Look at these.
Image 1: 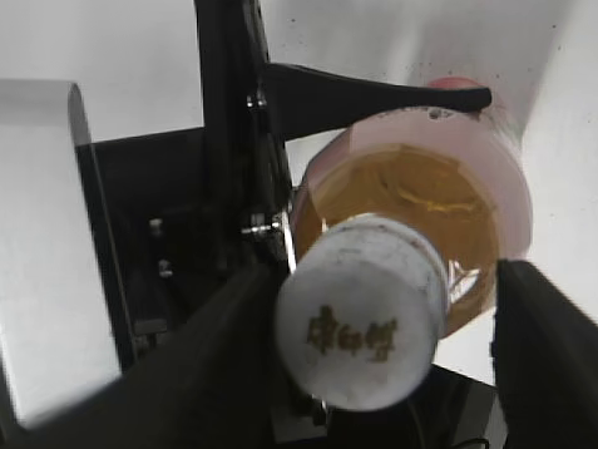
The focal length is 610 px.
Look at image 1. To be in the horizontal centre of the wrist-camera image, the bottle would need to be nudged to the left.
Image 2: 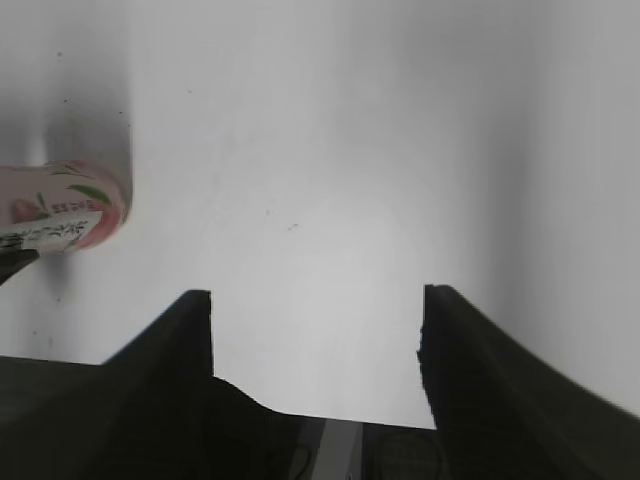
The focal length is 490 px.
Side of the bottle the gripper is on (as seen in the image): right
